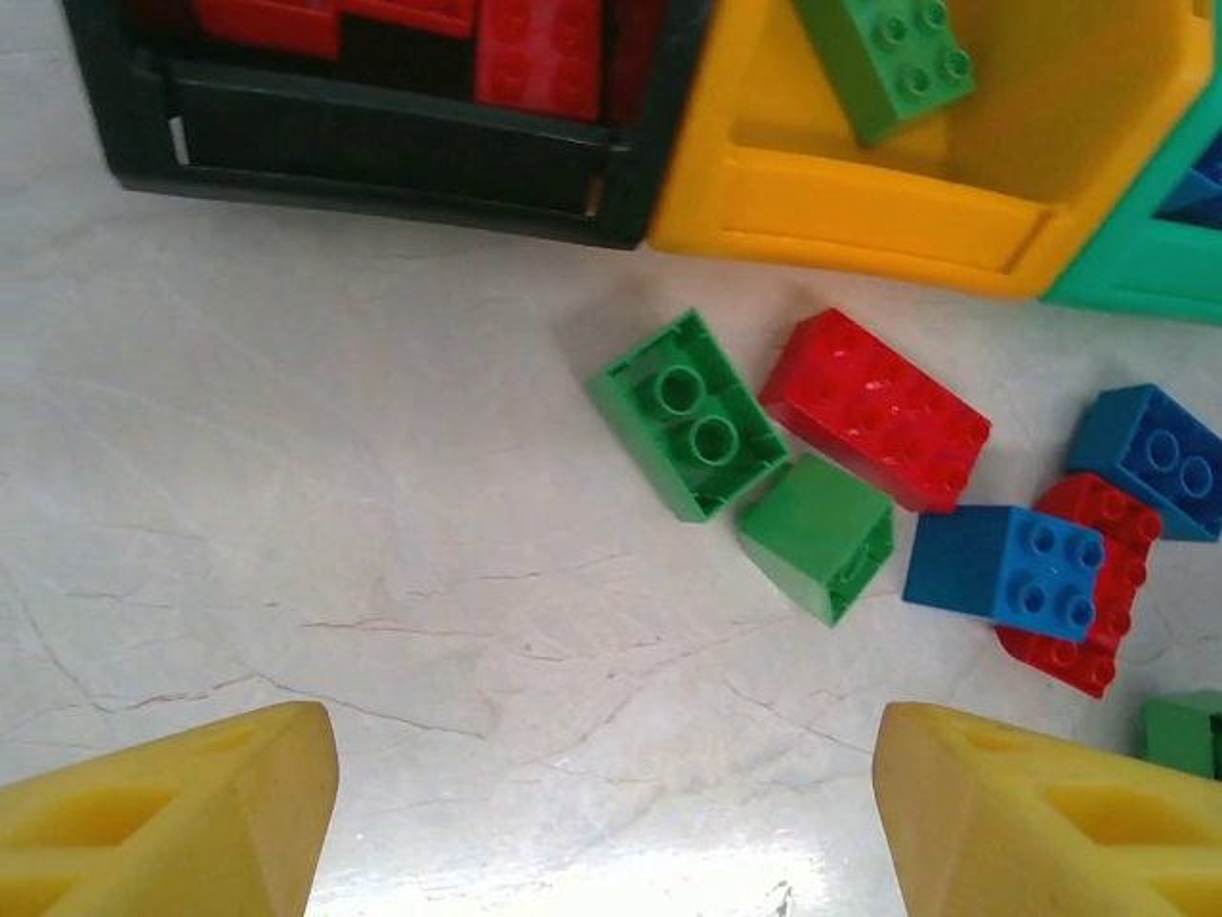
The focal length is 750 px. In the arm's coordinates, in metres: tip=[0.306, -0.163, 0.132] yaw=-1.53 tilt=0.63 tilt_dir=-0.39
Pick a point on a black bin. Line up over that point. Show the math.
Black bin: pixel (382, 144)
Going straight down, the gripper lands at: (481, 637)
Offset right in the picture ≈ -0.028 m
Offset up in the picture ≈ 0.111 m
Picture right, in the arm's axes = (cos(yaw), sin(yaw)) = (cos(-1.53), sin(-1.53)) = (0.041, -0.999)
Picture up, in the arm's axes = (-sin(yaw), cos(yaw)) = (0.999, 0.041)
Move = offset right · picture right + offset up · picture up = -0.028 · (0.041, -0.999) + 0.111 · (0.999, 0.041) = (0.110, 0.033) m
Goal = tip + move = (0.306, -0.163) + (0.110, 0.033) = (0.416, -0.130) m
Length of the move = √(0.110² + 0.033²) = 0.115 m
Lined up before moving (within 0.02 m)? 0.115 ≥ 0.02, so no
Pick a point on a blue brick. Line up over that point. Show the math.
Blue brick: pixel (1009, 570)
Going straight down, the gripper lands at: (481, 637)
Offset right in the picture ≈ 0.135 m
Offset up in the picture ≈ 0.017 m
Picture right, in the arm's axes = (cos(yaw), sin(yaw)) = (cos(-1.53), sin(-1.53)) = (0.041, -0.999)
Picture up, in the arm's axes = (-sin(yaw), cos(yaw)) = (0.999, 0.041)
Move = offset right · picture right + offset up · picture up = 0.135 · (0.041, -0.999) + 0.017 · (0.999, 0.041) = (0.023, -0.134) m
Goal = tip + move = (0.306, -0.163) + (0.023, -0.134) = (0.329, -0.297) m
Length of the move = √(0.023² + (-0.134)²) = 0.136 m
Lined up before moving (within 0.02 m)? 0.136 ≥ 0.02, so no
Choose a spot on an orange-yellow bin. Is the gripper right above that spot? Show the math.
Orange-yellow bin: pixel (917, 201)
Going straight down, the gripper lands at: (481, 637)
Offset right in the picture ≈ 0.104 m
Offset up in the picture ≈ 0.112 m
Picture right, in the arm's axes = (cos(yaw), sin(yaw)) = (cos(-1.53), sin(-1.53)) = (0.041, -0.999)
Picture up, in the arm's axes = (-sin(yaw), cos(yaw)) = (0.999, 0.041)
Move = offset right · picture right + offset up · picture up = 0.104 · (0.041, -0.999) + 0.112 · (0.999, 0.041) = (0.116, -0.099) m
Goal = tip + move = (0.306, -0.163) + (0.116, -0.099) = (0.422, -0.262) m
Length of the move = √(0.116² + (-0.099)²) = 0.153 m
Lined up (within 0.02 m)? 0.153 ≥ 0.02, so no
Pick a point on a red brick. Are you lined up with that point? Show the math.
Red brick: pixel (875, 407)
Going straight down, the gripper lands at: (481, 637)
Offset right in the picture ≈ 0.107 m
Offset up in the picture ≈ 0.063 m
Picture right, in the arm's axes = (cos(yaw), sin(yaw)) = (cos(-1.53), sin(-1.53)) = (0.041, -0.999)
Picture up, in the arm's axes = (-sin(yaw), cos(yaw)) = (0.999, 0.041)
Move = offset right · picture right + offset up · picture up = 0.107 · (0.041, -0.999) + 0.063 · (0.999, 0.041) = (0.067, -0.104) m
Goal = tip + move = (0.306, -0.163) + (0.067, -0.104) = (0.373, -0.267) m
Length of the move = √(0.067² + (-0.104)²) = 0.124 m
Lined up (within 0.02 m)? 0.124 ≥ 0.02, so no
